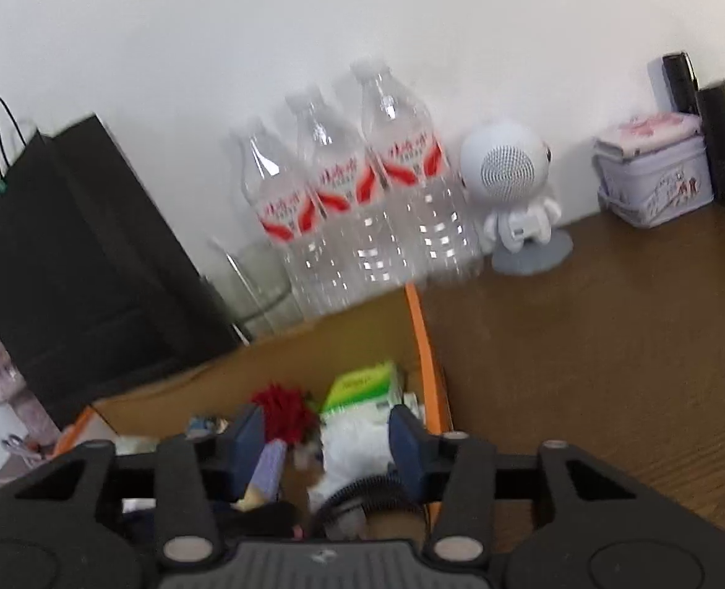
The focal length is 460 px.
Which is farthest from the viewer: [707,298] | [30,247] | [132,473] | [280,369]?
[30,247]

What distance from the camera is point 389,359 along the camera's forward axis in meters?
0.341

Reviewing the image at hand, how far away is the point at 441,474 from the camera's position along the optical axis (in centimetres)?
9.3

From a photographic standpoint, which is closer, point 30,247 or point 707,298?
point 707,298

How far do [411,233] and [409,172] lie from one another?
0.197 ft

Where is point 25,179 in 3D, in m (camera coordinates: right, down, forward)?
(-0.331, -0.118, 0.356)

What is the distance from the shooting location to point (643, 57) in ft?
1.186

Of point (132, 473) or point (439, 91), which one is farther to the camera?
point (439, 91)

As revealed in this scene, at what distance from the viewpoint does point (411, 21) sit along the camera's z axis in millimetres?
375

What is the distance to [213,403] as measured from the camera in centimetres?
36.9

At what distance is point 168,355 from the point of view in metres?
0.425

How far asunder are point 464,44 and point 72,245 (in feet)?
1.382

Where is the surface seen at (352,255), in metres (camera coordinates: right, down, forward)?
(-0.009, -0.036, 0.434)

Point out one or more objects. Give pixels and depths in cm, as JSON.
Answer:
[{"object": "brown worktop", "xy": [602, 355], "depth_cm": 27.1}, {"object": "white robot speaker", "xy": [513, 182], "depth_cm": 37.1}, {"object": "small tin", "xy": [655, 169], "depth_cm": 34.0}]

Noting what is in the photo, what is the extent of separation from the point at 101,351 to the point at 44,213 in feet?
0.523

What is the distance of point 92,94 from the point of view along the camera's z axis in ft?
1.367

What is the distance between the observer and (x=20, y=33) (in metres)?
0.375

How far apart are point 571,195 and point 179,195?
0.420 metres
